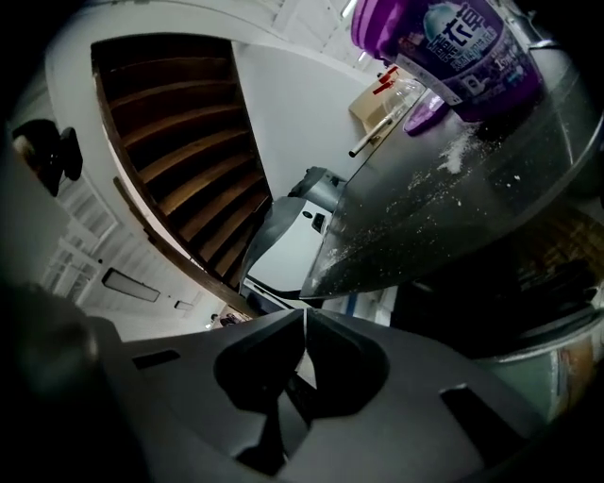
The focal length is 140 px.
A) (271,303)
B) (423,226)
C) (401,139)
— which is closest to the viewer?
(423,226)

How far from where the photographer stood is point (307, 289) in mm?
295

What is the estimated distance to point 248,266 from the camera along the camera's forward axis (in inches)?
23.73

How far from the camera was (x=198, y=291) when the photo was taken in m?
3.70

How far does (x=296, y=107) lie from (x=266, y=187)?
3.313 feet

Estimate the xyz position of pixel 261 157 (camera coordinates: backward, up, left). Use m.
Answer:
(-1.494, 0.967, 0.508)

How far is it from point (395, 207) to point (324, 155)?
1415 millimetres

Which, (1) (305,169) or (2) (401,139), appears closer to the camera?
(2) (401,139)

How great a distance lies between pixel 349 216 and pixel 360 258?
0.16m

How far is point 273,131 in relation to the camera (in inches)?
49.51

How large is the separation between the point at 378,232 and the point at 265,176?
1.79 m

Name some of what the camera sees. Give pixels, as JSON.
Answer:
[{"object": "tub", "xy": [453, 47]}]

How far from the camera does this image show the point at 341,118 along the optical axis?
1.03 m

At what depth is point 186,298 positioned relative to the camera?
10.301 feet

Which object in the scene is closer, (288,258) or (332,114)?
(288,258)

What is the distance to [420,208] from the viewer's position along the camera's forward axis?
12.3 cm

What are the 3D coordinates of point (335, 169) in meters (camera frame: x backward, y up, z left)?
(-1.394, 0.740, -0.314)

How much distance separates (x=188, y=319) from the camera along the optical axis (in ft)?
10.57
